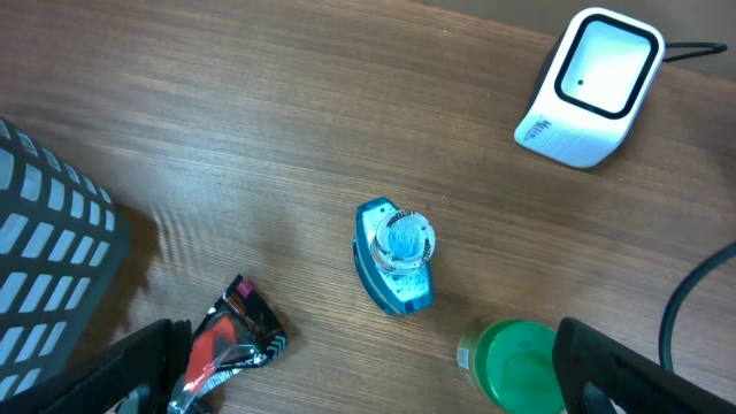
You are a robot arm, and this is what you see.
Q1. Scrolling through this picture from its lower end, which of the blue bottle near 395,231 or the green-lidded jar near 504,349 do you come across first?
A: the blue bottle
B: the green-lidded jar
A1. B: the green-lidded jar

Q2. Suppose a check flags an error unless the green-lidded jar near 504,349 sits right of the gripper from the camera's view. Would the check pass?
A: no
B: yes
A2. B: yes

Q3. Pushing a blind up over this picture from the bottom, which disappears first: the green-lidded jar near 504,349 or the blue bottle near 395,231?
A: the blue bottle
B: the green-lidded jar
A3. B: the green-lidded jar

